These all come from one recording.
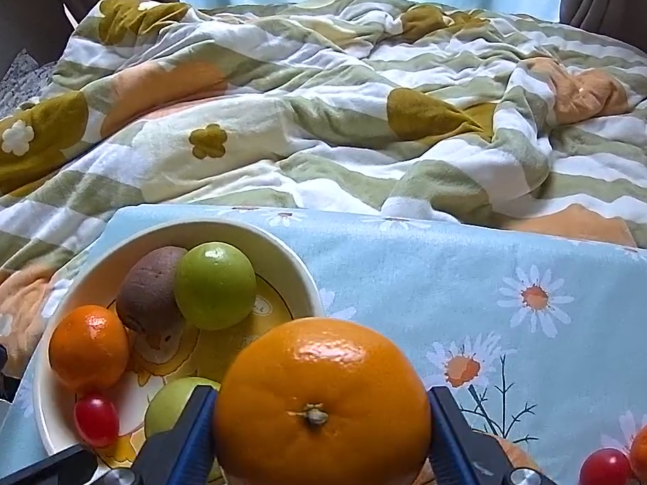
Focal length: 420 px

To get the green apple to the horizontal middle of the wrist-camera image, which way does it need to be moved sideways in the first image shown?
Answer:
right
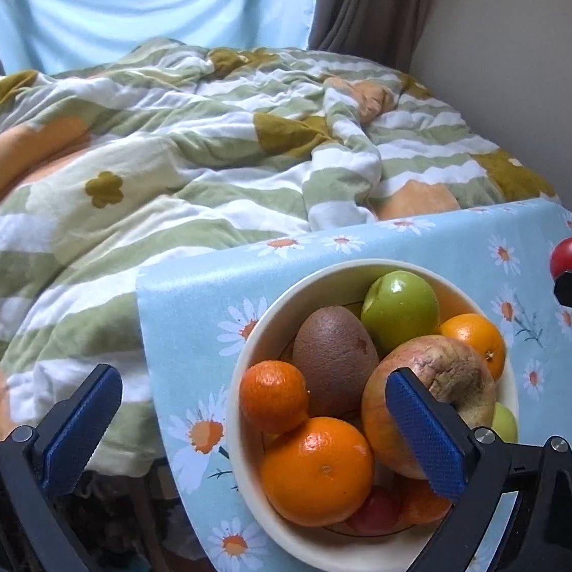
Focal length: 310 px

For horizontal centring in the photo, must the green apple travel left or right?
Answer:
left
